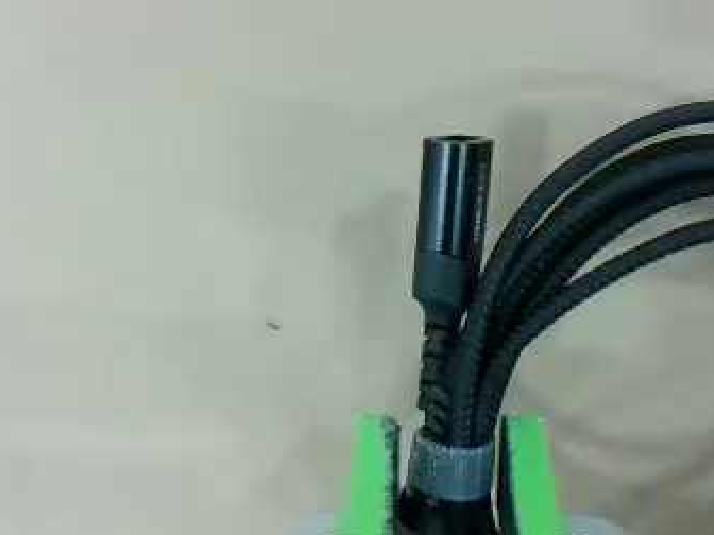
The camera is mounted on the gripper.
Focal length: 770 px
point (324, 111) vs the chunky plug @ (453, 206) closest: The chunky plug @ (453, 206).
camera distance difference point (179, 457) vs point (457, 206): 3 inches.
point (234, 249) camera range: 7 inches.
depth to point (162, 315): 7 inches.
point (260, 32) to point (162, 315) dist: 3 inches.
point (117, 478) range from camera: 8 inches.
